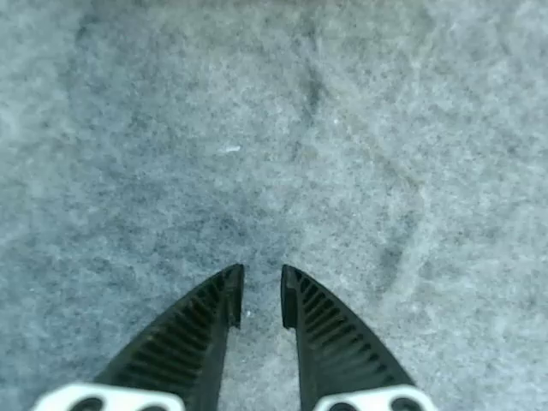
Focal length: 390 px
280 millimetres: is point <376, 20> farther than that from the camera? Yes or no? No
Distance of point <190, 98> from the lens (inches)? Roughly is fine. Close to 6 inches.
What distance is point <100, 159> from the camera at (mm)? It's 136 millimetres away.
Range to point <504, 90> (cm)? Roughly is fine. Somewhere near 15 centimetres.
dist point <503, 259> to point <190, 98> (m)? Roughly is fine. approx 0.13 metres
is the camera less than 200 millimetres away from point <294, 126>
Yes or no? Yes
